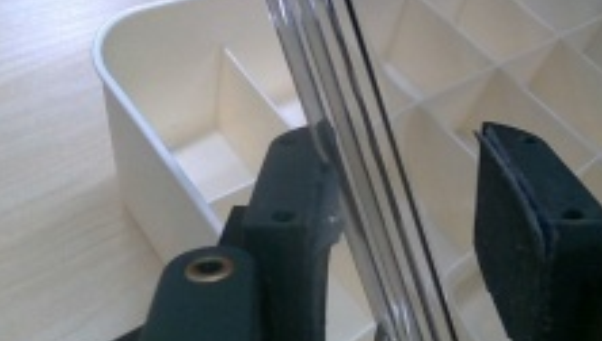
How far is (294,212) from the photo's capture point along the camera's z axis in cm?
7.4

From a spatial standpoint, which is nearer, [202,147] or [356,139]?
[356,139]

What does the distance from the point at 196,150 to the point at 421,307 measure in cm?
18.8

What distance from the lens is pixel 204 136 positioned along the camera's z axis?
27.1 cm

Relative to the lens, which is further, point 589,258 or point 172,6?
point 172,6

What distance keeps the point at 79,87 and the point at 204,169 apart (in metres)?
0.074

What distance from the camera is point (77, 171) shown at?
0.254 metres

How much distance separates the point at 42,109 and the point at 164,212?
0.104 meters

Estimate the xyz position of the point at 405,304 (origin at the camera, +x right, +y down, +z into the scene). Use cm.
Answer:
(1.7, 2.1, 9.4)

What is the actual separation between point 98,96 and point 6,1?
79 mm

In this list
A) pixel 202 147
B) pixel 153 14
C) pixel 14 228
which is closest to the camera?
pixel 153 14

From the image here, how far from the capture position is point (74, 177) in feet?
0.825

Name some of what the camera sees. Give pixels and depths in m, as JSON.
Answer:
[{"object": "cream divided tray", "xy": [180, 101], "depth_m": 0.249}]

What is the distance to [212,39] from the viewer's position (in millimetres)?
239

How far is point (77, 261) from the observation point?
23.0 cm

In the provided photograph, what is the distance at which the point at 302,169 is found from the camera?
86mm

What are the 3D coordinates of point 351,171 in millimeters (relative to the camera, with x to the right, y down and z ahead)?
(8, 0, 86)

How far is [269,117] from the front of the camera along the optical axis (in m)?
0.235
